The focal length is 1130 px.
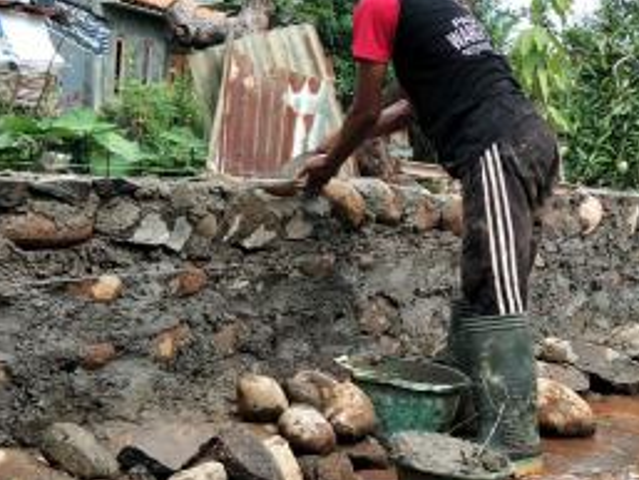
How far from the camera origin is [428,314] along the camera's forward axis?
473 centimetres

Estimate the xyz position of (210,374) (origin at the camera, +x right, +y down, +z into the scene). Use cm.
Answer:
(-36, 44, 382)

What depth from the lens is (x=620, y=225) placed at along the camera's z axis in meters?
6.12

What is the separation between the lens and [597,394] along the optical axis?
5.05m

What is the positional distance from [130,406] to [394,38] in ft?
4.58

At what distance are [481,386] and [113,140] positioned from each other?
1957 millimetres

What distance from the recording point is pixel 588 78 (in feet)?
28.9

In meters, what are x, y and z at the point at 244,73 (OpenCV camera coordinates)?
(-0.33, -0.75, 5.23)

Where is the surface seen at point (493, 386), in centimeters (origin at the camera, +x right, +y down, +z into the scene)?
(55, 47, 359)

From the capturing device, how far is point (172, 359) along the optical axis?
370 cm

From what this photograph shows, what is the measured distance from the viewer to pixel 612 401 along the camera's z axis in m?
4.96

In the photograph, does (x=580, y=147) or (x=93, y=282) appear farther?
(x=580, y=147)

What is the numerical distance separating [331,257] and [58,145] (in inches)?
47.8

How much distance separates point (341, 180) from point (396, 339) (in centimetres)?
72

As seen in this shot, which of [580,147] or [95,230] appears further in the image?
[580,147]

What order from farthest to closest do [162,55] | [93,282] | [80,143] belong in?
[162,55], [80,143], [93,282]

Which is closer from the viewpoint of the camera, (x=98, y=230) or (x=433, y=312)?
(x=98, y=230)

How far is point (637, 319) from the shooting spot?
6331 millimetres

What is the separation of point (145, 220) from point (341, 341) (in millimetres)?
1060

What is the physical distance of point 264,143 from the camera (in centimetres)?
532

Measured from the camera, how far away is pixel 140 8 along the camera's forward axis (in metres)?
19.7

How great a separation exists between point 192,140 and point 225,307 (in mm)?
1860

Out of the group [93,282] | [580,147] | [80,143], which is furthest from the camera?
[580,147]
